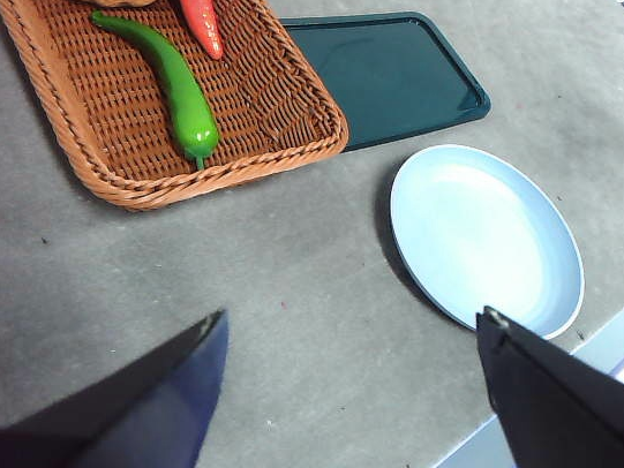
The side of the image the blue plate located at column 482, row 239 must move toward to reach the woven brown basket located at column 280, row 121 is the left.
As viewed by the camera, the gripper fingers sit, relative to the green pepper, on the right.
